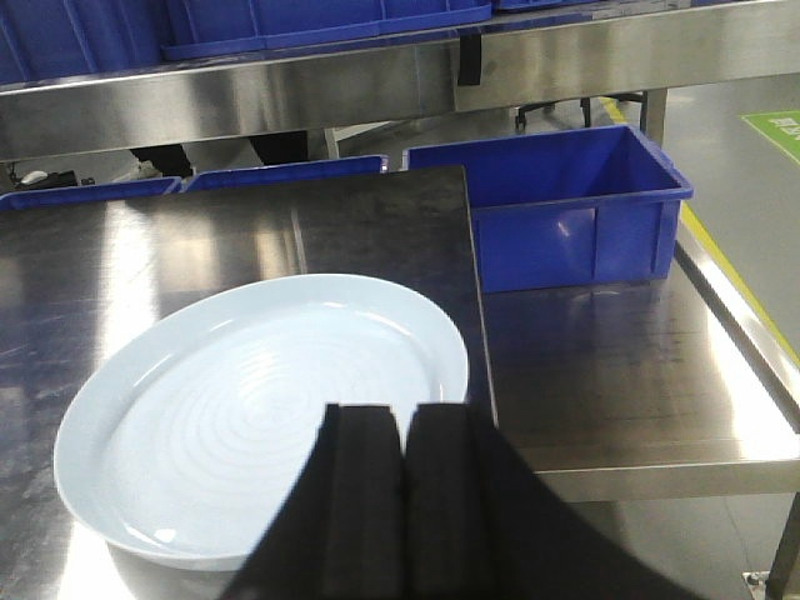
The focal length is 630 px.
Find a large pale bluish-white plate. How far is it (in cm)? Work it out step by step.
Location: (184, 443)
Endpoints: (87, 526), (408, 289)
Apparent size = √((408 - 87)² + (526 - 289)²) = 399 px
Actual size ≈ 18.0 cm
Depth = focal length · actual size / apparent size = 630 · 18.0 / 399 = 28.4 cm
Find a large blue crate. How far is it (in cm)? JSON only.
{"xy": [576, 206], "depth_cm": 103.4}
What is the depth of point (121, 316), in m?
0.400
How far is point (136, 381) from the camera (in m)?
0.320
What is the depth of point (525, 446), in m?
0.811
